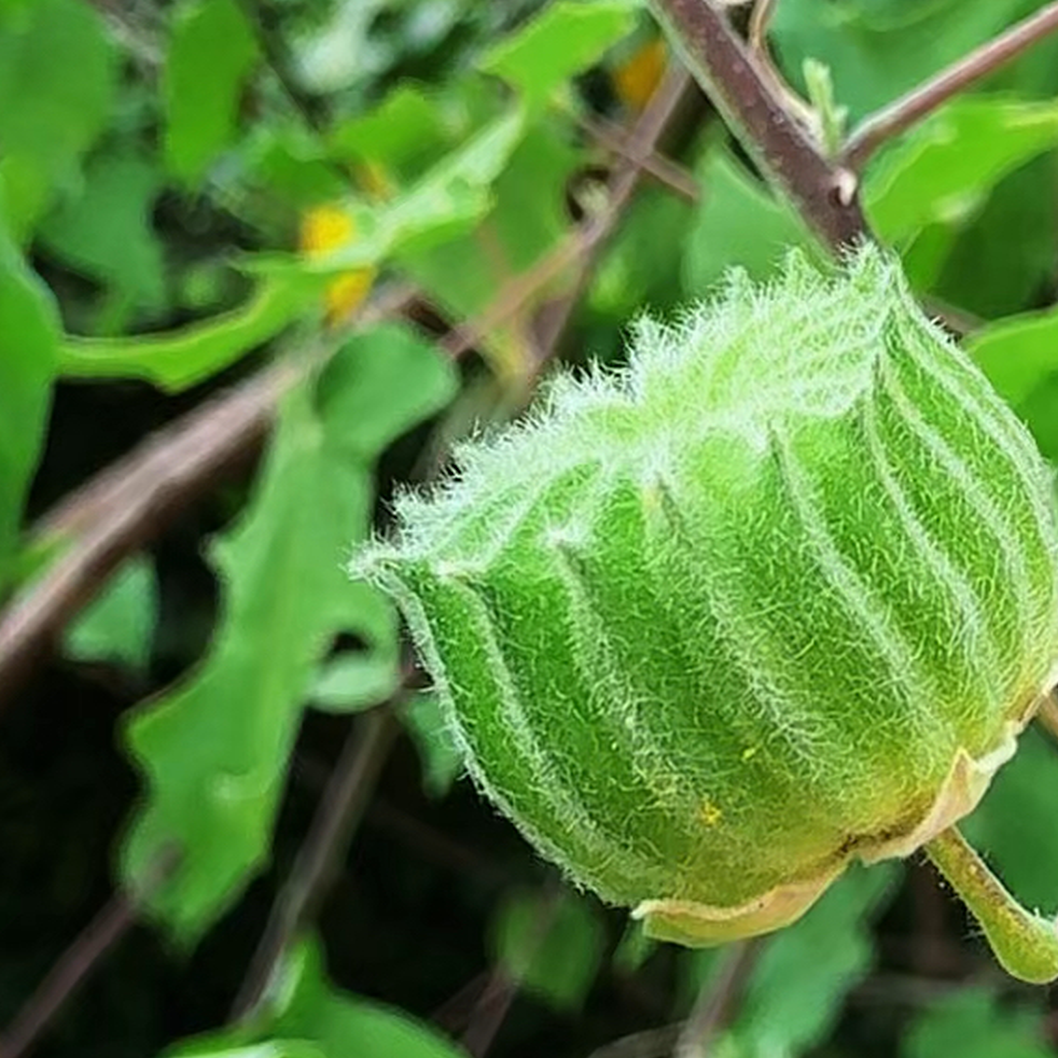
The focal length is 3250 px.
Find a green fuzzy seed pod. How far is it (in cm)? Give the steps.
Pixel: (749, 598)
Opposite edges: (476, 777), (1021, 426)
Size in pixels = √((1021 - 476)² + (777 - 426)²) = 648 px
Physical size ≈ 2.1 cm
Depth = focal length · physical size / size in pixels = 3250 · 2.1 / 648 = 10.5 cm
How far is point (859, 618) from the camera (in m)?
0.102
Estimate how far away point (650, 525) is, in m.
0.101
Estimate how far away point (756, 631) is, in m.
0.101
